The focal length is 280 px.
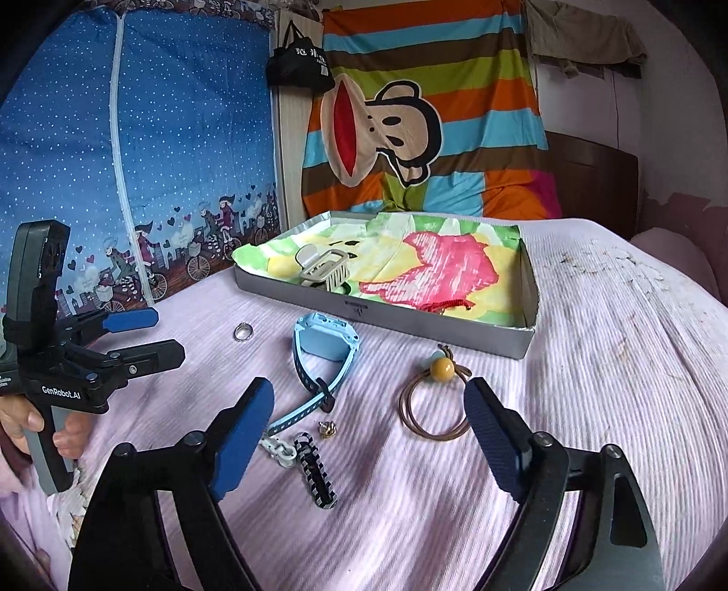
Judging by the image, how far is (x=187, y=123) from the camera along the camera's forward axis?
66.5 centimetres

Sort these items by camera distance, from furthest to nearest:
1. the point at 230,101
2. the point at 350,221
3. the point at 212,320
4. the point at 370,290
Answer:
1. the point at 230,101
2. the point at 350,221
3. the point at 370,290
4. the point at 212,320

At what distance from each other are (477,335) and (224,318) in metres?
0.253

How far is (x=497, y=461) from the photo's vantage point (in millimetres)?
74

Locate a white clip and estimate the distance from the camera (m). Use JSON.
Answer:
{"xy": [279, 448], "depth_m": 0.164}

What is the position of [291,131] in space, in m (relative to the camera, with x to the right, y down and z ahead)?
(-0.379, -0.901, 1.199)

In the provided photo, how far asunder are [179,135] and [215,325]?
867mm

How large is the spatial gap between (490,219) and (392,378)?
0.411 m

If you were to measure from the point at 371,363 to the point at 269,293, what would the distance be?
156 millimetres

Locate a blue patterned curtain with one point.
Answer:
(137, 150)

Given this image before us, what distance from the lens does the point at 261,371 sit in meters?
0.219

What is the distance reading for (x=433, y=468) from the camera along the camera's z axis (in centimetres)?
14.4

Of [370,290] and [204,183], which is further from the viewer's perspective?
[204,183]

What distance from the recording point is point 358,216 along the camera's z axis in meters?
0.483

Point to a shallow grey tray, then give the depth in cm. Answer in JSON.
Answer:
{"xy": [423, 328], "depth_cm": 24.2}

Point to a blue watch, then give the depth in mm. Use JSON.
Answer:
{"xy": [326, 348], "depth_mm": 231}

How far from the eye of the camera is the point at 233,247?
1006 millimetres

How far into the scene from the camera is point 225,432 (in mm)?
71

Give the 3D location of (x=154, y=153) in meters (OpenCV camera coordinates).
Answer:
(-0.685, -0.495, 0.606)

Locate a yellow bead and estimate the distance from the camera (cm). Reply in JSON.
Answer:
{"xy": [442, 370], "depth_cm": 18.9}

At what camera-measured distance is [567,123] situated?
989mm

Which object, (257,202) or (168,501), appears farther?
(257,202)

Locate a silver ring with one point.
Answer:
(242,331)
